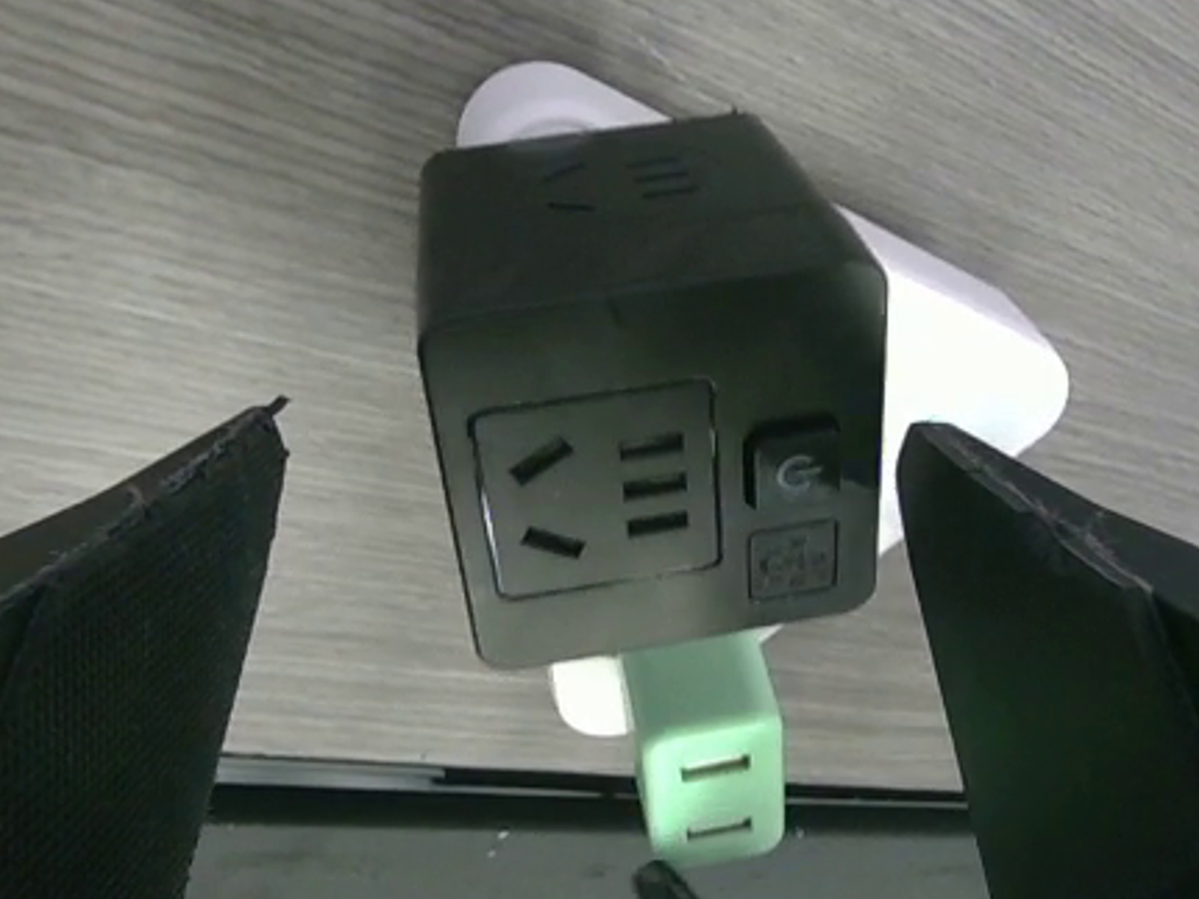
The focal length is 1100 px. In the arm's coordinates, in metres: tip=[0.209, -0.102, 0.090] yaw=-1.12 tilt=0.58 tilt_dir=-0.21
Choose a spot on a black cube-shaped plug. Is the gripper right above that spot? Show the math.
Black cube-shaped plug: pixel (655, 315)
Going straight down, the gripper lands at: (598, 443)
Gap right in the picture: about 0.000 m
Gap up in the picture: about 0.025 m
Picture right, in the arm's axes = (cos(yaw), sin(yaw)) = (cos(-1.12), sin(-1.12)) = (0.436, -0.900)
Picture up, in the arm's axes = (-sin(yaw), cos(yaw)) = (0.900, 0.436)
Move = gap right * picture right + gap up * picture up = 0.000 * (0.436, -0.900) + 0.025 * (0.900, 0.436) = (0.023, 0.011) m
Target = tip + move = (0.209, -0.102) + (0.023, 0.011) = (0.232, -0.091) m
Length of the move = sqrt(0.023^2 + 0.011^2) = 0.025 m
Lined up (within 0.02 m)? 0.025 >= 0.02, so no
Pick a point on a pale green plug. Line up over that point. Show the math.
Pale green plug: pixel (696, 694)
Going straight down, the gripper lands at: (598, 443)
Gap right in the picture: about 0.023 m
Gap up in the picture: about -0.065 m
Picture right, in the arm's axes = (cos(yaw), sin(yaw)) = (cos(-1.12), sin(-1.12)) = (0.436, -0.900)
Picture up, in the arm's axes = (-sin(yaw), cos(yaw)) = (0.900, 0.436)
Move = gap right * picture right + gap up * picture up = 0.023 * (0.436, -0.900) + (-0.065) * (0.900, 0.436) = (-0.048, -0.049) m
Target = tip + move = (0.209, -0.102) + (-0.048, -0.049) = (0.161, -0.151) m
Length of the move = sqrt((-0.048)^2 + (-0.049)^2) = 0.069 m
Already lined up (within 0.02 m)? 0.069 >= 0.02, so no
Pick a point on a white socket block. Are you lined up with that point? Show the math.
White socket block: pixel (969, 366)
Going straight down, the gripper lands at: (598, 443)
Gap right in the picture: about 0.092 m
Gap up in the picture: about -0.023 m (measured parallel to the ground, though from here the point appears above the landing spot)
Picture right, in the arm's axes = (cos(yaw), sin(yaw)) = (cos(-1.12), sin(-1.12)) = (0.436, -0.900)
Picture up, in the arm's axes = (-sin(yaw), cos(yaw)) = (0.900, 0.436)
Move = gap right * picture right + gap up * picture up = 0.092 * (0.436, -0.900) + (-0.023) * (0.900, 0.436) = (0.019, -0.093) m
Target = tip + move = (0.209, -0.102) + (0.019, -0.093) = (0.228, -0.195) m
Length of the move = sqrt(0.019^2 + (-0.093)^2) = 0.095 m
Lined up (within 0.02 m)? 0.095 >= 0.02, so no
